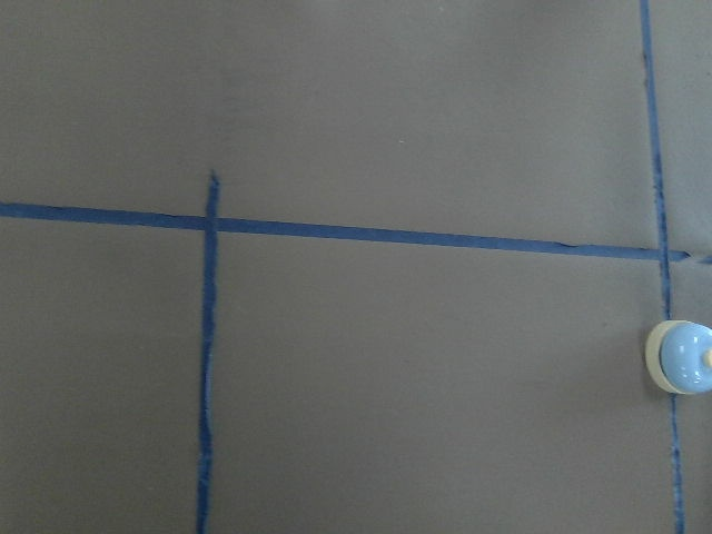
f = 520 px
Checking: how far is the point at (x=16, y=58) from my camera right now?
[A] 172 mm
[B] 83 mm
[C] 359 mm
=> C
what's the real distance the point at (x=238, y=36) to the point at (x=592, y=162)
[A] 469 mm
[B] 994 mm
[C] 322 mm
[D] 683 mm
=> C
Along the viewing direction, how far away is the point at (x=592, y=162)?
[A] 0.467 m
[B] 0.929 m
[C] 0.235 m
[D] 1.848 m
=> A
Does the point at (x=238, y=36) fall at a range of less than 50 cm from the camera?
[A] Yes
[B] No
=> A
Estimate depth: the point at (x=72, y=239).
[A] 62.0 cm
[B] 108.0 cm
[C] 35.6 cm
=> C
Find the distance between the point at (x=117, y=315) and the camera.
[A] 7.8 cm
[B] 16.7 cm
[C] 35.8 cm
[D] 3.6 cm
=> C
